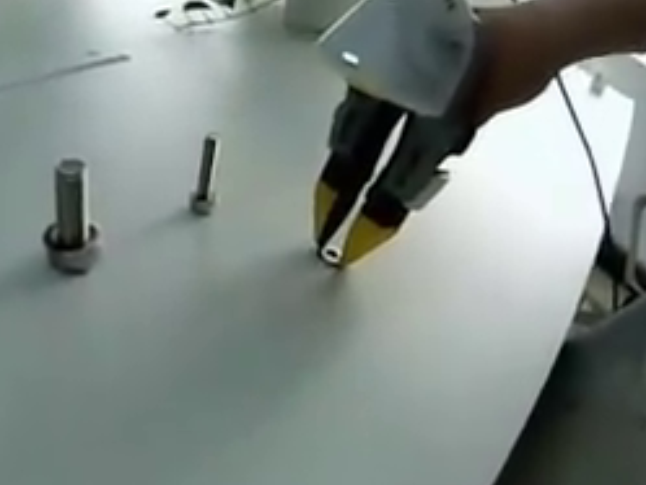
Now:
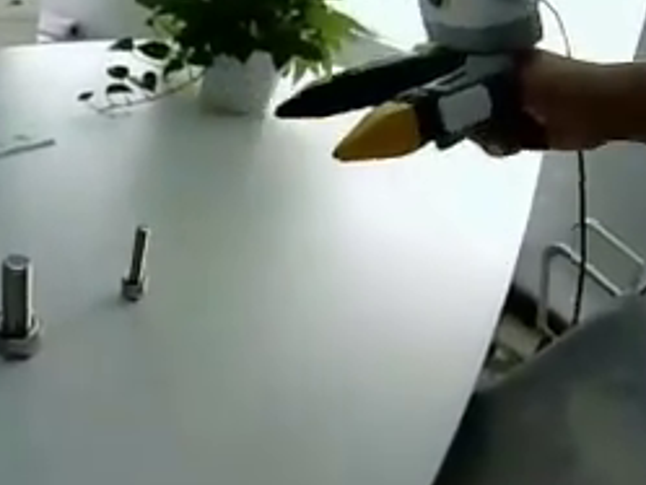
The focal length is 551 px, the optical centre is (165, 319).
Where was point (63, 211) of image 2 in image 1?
[134, 124]
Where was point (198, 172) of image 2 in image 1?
[280, 88]
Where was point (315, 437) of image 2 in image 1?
[394, 370]
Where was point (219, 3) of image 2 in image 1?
out of view
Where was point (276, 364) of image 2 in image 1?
[356, 288]
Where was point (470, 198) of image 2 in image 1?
[565, 133]
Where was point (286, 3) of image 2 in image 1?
out of view
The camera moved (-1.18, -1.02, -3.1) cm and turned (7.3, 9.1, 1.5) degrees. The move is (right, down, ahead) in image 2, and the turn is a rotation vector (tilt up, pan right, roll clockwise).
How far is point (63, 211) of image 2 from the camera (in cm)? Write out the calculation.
Same point in image 1: (134, 124)
Lens distortion: too large to triangulate
Depth by eye ≈ 53.9 cm
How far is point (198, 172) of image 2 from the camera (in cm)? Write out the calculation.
Same point in image 1: (280, 88)
Lens distortion: too large to triangulate
Depth by eye ≈ 68.8 cm
